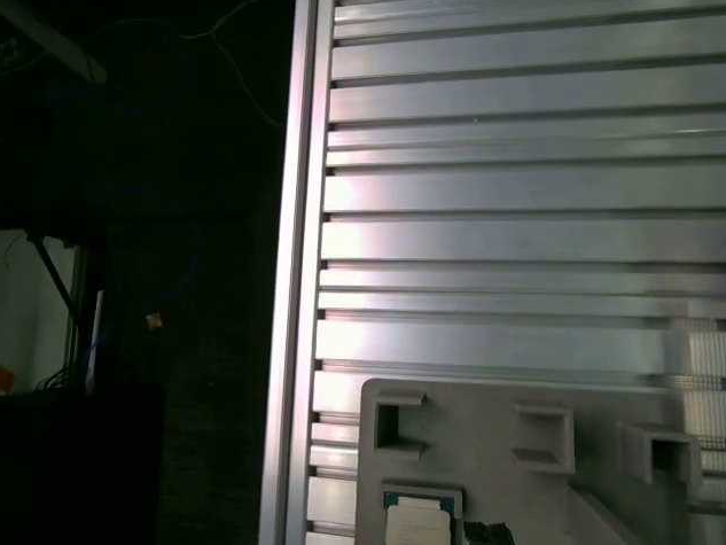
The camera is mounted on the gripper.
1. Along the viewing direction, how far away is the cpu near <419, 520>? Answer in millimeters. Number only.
321
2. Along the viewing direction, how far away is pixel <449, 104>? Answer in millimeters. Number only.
354
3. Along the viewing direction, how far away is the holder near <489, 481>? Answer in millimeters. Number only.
332
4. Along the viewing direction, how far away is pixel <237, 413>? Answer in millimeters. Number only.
1291
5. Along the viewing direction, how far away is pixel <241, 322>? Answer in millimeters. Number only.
1311
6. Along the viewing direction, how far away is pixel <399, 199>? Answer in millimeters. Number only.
351
